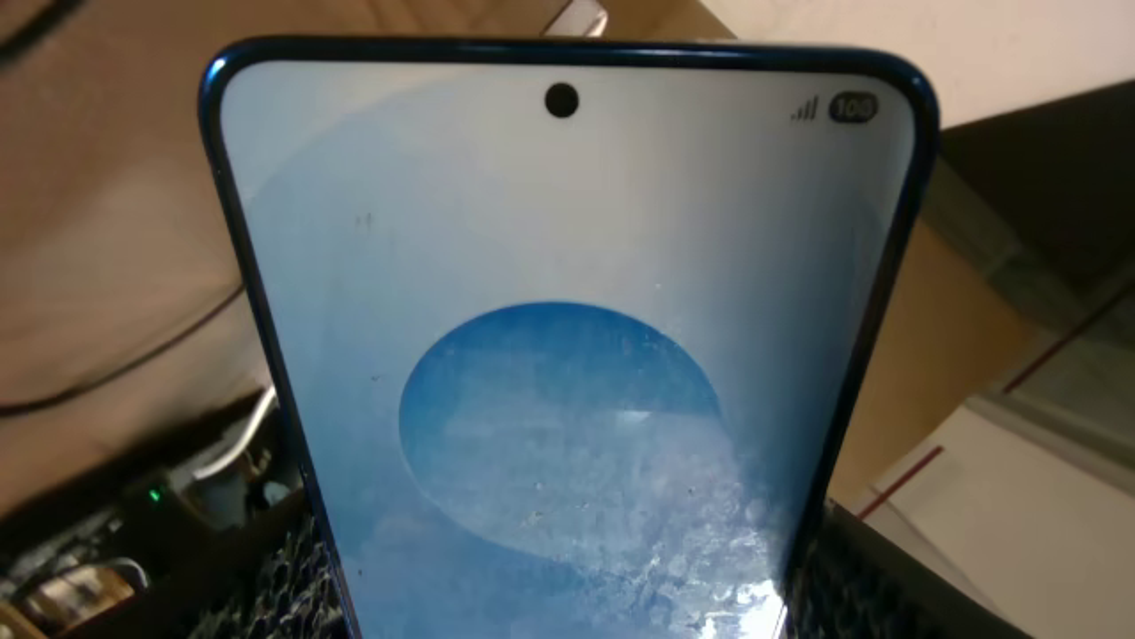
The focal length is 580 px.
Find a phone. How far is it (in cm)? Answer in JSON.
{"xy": [570, 231], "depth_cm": 6.3}
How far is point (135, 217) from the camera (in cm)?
24.5
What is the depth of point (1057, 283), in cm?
92.6
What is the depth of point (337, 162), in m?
0.061
